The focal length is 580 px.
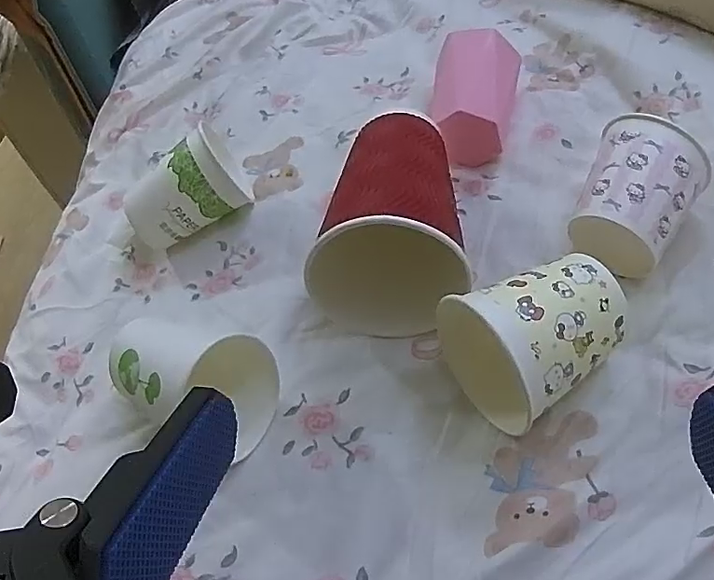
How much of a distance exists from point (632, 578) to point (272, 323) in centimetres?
24.6

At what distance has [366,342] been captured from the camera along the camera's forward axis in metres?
0.329

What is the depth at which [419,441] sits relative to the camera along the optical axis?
0.922 ft

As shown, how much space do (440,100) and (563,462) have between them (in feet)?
0.839

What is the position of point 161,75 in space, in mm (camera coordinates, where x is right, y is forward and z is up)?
(-227, 586, 231)

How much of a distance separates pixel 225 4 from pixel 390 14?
9.86 inches

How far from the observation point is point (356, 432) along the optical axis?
0.297 meters

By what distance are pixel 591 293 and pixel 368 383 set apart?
131 millimetres

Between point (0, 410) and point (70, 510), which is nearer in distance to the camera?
point (70, 510)

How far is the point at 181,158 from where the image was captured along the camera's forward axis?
38.5cm

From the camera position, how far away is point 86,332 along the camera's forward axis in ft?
1.280

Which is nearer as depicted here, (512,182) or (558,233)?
(558,233)

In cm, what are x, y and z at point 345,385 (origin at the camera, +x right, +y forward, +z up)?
(-0.7, 31.6, -5.3)

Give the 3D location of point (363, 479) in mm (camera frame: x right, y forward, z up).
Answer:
(1, 277, -95)

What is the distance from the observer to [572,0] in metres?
0.472

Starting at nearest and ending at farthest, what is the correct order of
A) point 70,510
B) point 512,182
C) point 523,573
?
point 70,510
point 523,573
point 512,182

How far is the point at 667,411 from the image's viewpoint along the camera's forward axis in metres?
0.240

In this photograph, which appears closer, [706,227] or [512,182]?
[706,227]

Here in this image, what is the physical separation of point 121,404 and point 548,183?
0.315 m

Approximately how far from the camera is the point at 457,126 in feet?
1.203

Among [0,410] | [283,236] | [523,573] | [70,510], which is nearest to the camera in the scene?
[70,510]

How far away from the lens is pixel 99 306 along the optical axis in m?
0.402

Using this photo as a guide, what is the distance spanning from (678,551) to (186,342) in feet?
0.808
